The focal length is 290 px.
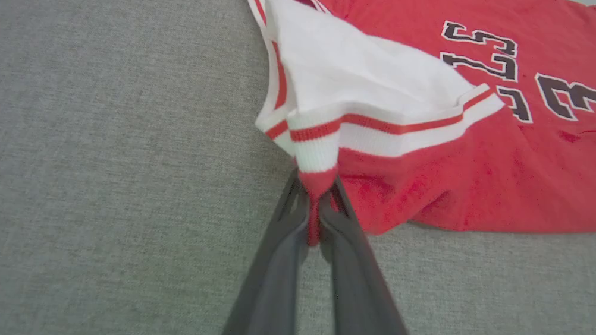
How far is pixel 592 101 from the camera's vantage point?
8.22 inches

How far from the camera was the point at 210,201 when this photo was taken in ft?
0.45

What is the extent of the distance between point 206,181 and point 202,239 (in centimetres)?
2.7

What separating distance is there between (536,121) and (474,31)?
86 mm

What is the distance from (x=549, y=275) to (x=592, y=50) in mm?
237

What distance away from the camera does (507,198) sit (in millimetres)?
156

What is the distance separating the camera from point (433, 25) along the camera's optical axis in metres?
0.21

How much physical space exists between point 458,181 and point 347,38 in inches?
3.62

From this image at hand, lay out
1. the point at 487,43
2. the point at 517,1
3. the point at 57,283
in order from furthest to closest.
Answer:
1. the point at 517,1
2. the point at 487,43
3. the point at 57,283

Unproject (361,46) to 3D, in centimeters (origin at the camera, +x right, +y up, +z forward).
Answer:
(3.1, 6.0, 13.8)

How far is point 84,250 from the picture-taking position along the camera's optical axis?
12.4 cm

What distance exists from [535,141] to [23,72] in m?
0.30

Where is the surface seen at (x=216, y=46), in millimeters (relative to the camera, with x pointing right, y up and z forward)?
(-49, 73, 171)

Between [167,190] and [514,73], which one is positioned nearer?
[167,190]

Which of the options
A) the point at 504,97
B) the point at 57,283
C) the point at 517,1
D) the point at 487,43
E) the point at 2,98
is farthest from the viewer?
the point at 517,1

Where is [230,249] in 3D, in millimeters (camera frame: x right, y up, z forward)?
(-30, -37, 132)

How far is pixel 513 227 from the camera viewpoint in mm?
153

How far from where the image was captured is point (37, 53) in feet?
0.51

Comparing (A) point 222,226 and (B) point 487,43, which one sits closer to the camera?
(A) point 222,226

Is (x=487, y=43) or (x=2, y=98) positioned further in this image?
(x=487, y=43)

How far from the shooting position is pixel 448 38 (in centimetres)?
20.6

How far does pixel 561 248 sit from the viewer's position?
0.512 ft

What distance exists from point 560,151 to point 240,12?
0.746ft
